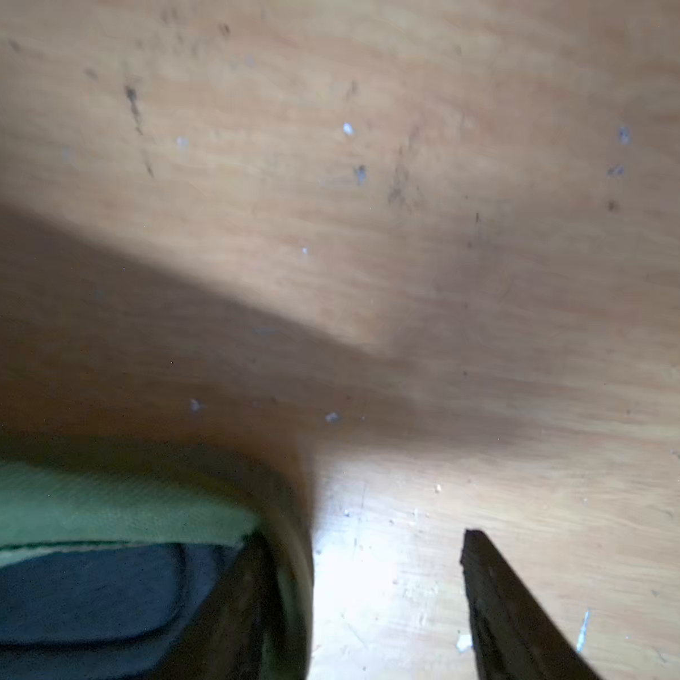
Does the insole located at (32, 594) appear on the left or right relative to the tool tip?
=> Easy: left.
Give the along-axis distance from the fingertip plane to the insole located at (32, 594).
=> About 0.012 m.
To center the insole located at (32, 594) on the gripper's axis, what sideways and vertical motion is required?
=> The gripper should go 0.106 m left and 0.037 m down.
